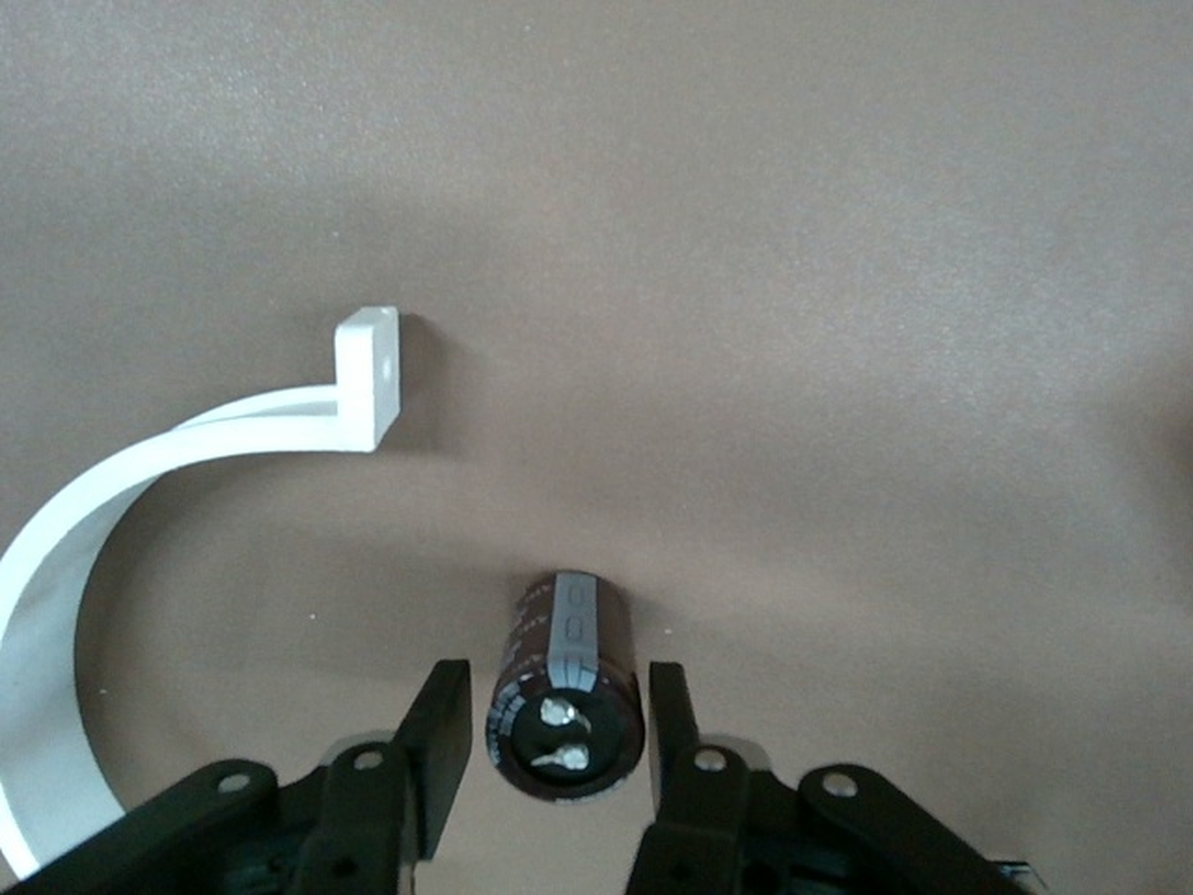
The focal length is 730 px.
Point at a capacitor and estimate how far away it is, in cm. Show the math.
Position in the image: (565, 728)
Opposite edges: (494, 686), (638, 686)
Size in the image = 638 - 494 = 144 px
Physical size: about 2.6 cm
Depth = focal length * physical size / size in the image = 730 * 2.6 / 144 = 13.2 cm
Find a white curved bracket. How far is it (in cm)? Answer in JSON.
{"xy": [56, 797], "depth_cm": 16.8}
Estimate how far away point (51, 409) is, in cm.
16.1
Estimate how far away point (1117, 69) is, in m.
0.149
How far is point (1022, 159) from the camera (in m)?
0.153
